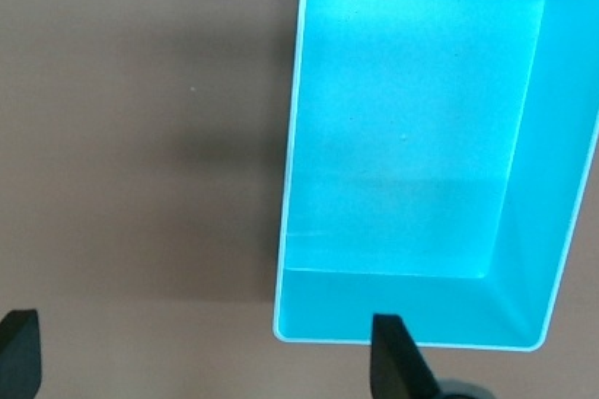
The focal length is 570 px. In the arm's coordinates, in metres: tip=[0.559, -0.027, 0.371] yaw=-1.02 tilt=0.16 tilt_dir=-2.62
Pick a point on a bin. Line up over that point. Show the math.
Bin: pixel (560, 153)
Where the gripper would land: (233, 79)
Error right in the image ~ 0.277 m
Error up in the image ~ -0.054 m
Image right, in the arm's axes = (cos(yaw), sin(yaw)) = (cos(-1.02), sin(-1.02)) = (0.523, -0.852)
Image up, in the arm's axes = (-sin(yaw), cos(yaw)) = (0.852, 0.523)
Move = error right * image right + error up * image up = 0.277 * (0.523, -0.852) + (-0.054) * (0.852, 0.523) = (0.099, -0.264) m
New position = tip + move = (0.559, -0.027) + (0.099, -0.264) = (0.658, -0.291) m
Length of the move = sqrt(0.099**2 + (-0.264)**2) = 0.282 m
Already lined up (within 0.02 m)? 0.282 >= 0.02, so no
